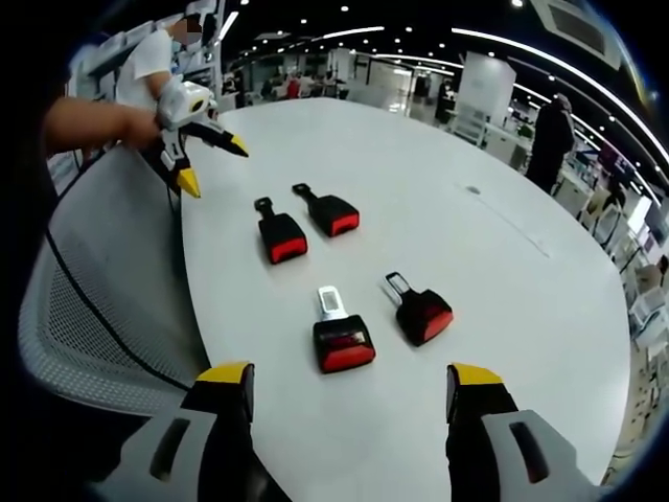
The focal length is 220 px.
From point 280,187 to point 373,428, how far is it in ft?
1.334

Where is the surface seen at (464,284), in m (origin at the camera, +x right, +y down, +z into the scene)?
(0.167, 0.035, 0.270)

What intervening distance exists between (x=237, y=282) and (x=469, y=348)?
0.934 feet

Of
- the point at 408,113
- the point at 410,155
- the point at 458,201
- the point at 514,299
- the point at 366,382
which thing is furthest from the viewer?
the point at 408,113

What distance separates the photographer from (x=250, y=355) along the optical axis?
19.2cm

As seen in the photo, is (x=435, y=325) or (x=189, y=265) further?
(x=189, y=265)

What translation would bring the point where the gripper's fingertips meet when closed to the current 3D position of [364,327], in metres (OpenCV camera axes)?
(0.016, 0.001, 0.072)

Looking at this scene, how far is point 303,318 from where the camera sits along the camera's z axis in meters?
0.226

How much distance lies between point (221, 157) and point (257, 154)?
0.118 metres

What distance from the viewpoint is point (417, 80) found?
364.8 centimetres

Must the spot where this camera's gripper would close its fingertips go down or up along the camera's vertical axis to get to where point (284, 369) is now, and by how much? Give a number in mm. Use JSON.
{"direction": "down", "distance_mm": 42}

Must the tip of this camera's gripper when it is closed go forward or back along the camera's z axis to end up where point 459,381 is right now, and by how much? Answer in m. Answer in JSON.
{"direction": "back", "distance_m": 0.044}

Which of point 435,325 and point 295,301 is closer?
point 435,325

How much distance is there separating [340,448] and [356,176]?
0.460 m

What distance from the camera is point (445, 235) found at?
13.29 inches

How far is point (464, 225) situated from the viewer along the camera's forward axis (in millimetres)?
364

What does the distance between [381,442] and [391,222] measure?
0.304 meters

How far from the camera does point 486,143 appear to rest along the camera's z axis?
2196mm

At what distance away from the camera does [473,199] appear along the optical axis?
445 mm

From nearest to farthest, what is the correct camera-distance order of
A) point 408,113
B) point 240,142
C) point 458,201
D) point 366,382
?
point 366,382 → point 240,142 → point 458,201 → point 408,113

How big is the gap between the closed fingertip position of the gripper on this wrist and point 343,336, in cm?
6.5

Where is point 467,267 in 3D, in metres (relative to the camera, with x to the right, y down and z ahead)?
(0.186, 0.011, 0.293)

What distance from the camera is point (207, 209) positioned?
0.347 metres

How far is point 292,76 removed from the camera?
12.583ft

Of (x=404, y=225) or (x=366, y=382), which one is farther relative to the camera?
(x=404, y=225)

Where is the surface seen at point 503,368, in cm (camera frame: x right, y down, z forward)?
(19.0, 12.9, 18.8)

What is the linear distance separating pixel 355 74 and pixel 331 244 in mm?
5840
